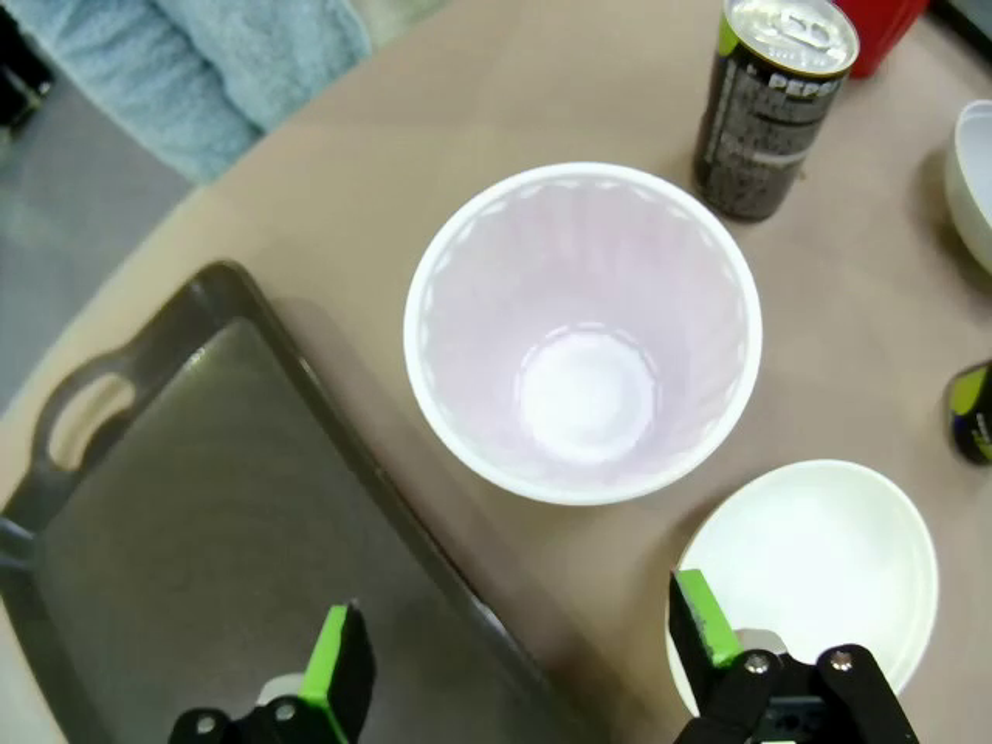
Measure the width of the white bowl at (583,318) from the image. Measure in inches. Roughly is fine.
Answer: Close to 4 in.
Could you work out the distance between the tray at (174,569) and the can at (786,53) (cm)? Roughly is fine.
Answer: ~36 cm
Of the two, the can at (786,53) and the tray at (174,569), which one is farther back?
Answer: The more distant is the tray.
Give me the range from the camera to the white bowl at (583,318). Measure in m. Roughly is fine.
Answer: Roughly 0.24 m.
